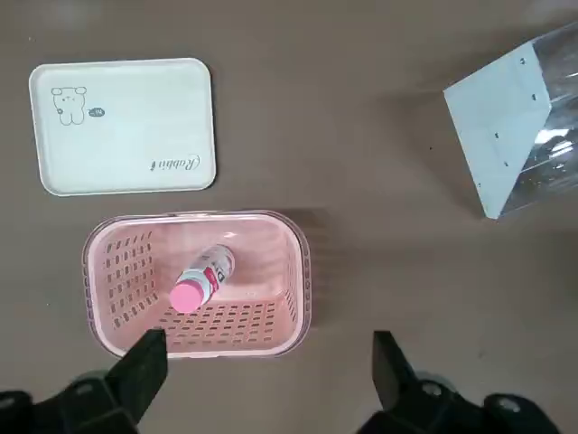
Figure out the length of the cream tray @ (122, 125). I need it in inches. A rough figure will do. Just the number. 12
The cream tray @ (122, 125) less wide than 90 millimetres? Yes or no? No
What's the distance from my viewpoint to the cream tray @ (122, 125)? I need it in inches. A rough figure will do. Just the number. 24
